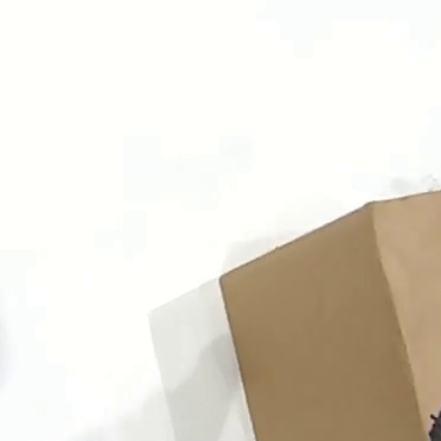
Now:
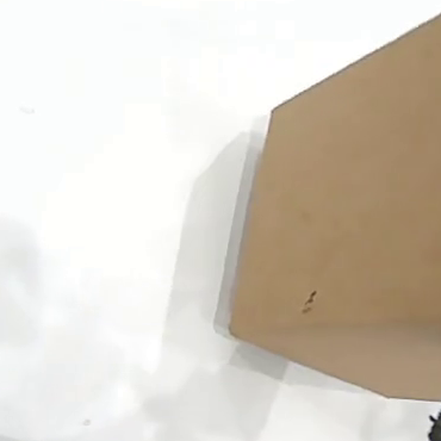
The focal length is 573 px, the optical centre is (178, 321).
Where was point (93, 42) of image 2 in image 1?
[145, 138]
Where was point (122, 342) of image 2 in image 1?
[158, 389]
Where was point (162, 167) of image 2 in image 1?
[196, 244]
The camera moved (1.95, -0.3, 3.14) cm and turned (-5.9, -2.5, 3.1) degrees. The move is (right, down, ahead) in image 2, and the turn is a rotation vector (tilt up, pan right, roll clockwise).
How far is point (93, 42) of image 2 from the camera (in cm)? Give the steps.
In image 1: (145, 138)
Lens distortion: small
Corrected for the turn = (145, 138) rotated by (5.9, 2.5, -3.1) degrees = (157, 72)
Disparity in x = 157 - 93 = 64 px
Pixels from centre = 157 - 178 = -21 px
Depth = (focal length · move right - pixels from centre · move ahead) / disparity = (573 · 1.95 - (-21) · 3.14) / 64 = (1117.35 - (-65.94)) / 64 = 1183.29 / 64 = 18.5 cm
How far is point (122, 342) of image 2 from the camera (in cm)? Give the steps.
In image 1: (158, 389)
Lens distortion: small
Corrected for the turn = (158, 389) rotated by (5.9, 2.5, -3.1) degrees = (185, 330)
Disparity in x = 185 - 122 = 63 px
Pixels from centre = 185 - 178 = 7 px
Depth = (focal length · move right - pixels from centre · move ahead) / disparity = (573 · 1.95 - 7 · 3.14) / 63 = (1117.35 - 21.98) / 63 = 1095.37 / 63 = 17.4 cm
